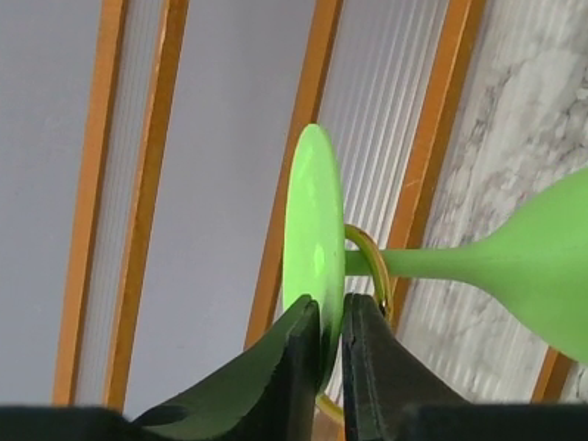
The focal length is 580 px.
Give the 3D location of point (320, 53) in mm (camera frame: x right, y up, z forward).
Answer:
(19, 113, 395)

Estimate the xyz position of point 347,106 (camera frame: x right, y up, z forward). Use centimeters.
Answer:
(3.9, 8.2, 42.1)

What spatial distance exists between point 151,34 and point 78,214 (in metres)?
0.114

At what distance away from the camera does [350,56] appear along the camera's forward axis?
0.412 metres

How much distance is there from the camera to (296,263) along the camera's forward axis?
6.74 inches

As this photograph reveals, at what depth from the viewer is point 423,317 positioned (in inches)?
20.22

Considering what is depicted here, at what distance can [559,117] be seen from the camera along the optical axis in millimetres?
410

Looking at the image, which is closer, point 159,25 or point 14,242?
point 159,25

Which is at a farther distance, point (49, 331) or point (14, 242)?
point (49, 331)

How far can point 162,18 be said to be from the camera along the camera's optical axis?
0.261 meters

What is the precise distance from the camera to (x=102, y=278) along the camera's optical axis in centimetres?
35.2

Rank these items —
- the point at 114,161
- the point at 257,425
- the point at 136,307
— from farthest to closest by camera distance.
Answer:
the point at 114,161, the point at 136,307, the point at 257,425

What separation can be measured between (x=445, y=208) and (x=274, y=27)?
0.209 metres

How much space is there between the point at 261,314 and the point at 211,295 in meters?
0.050

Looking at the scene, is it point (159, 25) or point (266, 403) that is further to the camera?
point (159, 25)

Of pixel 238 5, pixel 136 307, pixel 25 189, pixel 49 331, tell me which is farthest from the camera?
pixel 49 331

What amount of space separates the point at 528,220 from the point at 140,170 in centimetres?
17.8

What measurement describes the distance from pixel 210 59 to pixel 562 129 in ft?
0.845

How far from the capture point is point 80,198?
35.7cm

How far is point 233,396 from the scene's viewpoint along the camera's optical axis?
0.083m

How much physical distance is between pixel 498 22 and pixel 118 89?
0.305m

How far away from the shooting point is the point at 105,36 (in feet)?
1.097

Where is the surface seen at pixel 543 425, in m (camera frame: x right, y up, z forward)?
(0.014, -0.012, 0.031)
